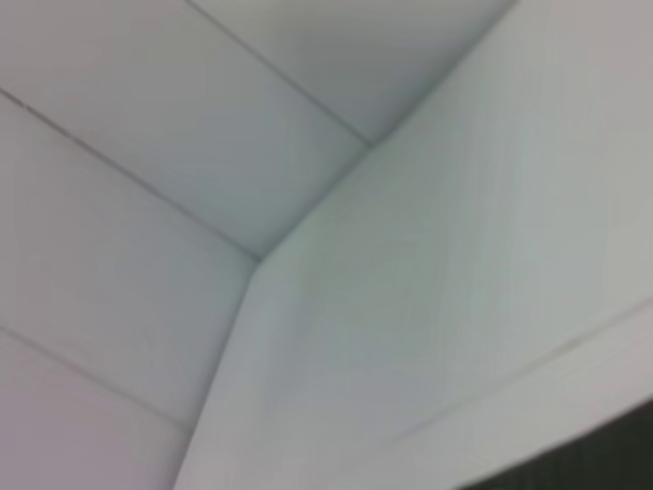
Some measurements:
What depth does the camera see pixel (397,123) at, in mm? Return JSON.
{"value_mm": 987}

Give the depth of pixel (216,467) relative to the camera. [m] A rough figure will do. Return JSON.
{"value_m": 0.83}

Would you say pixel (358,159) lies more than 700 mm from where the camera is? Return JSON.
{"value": true}

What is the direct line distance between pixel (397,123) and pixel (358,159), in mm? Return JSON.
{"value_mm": 102}

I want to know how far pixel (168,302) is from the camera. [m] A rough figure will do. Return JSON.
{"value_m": 1.12}

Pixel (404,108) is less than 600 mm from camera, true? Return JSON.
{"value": false}

